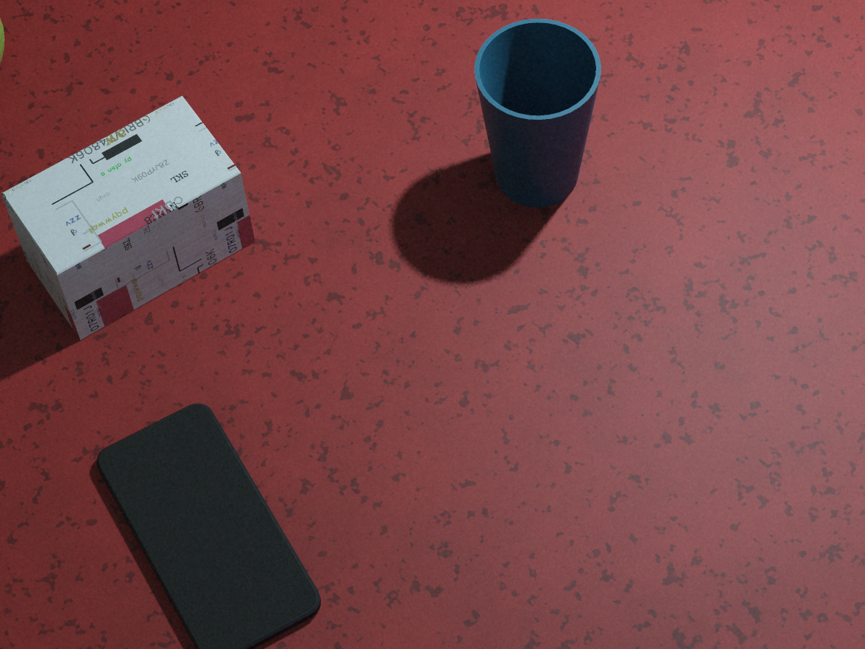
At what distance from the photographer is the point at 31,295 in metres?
1.322

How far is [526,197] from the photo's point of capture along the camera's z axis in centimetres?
133.1

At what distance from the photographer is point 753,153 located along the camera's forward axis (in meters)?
1.356

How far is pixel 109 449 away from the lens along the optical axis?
4.117 ft

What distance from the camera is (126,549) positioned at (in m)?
1.230

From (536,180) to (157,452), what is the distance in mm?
289

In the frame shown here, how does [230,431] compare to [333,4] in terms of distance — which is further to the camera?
[333,4]

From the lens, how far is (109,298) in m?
1.288

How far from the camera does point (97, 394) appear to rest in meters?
1.284

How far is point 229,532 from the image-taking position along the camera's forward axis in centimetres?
122.4

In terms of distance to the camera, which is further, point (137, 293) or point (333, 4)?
point (333, 4)

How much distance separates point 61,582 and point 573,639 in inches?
11.77

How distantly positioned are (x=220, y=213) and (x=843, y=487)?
41.0cm

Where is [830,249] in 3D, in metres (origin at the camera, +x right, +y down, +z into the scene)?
(0.250, -0.047, 1.316)

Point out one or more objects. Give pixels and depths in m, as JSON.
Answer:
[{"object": "cup", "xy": [537, 86], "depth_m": 1.323}]

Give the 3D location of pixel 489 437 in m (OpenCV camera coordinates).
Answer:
(0.034, 0.068, 1.258)

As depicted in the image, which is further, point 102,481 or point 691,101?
point 691,101

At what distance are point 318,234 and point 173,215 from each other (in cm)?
11.2
